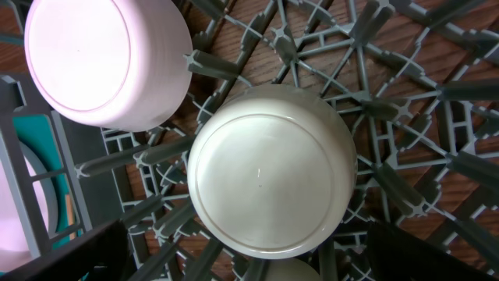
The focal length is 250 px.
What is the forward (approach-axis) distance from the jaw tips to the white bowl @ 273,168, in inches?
2.0

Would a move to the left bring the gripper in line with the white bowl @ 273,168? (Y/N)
N.

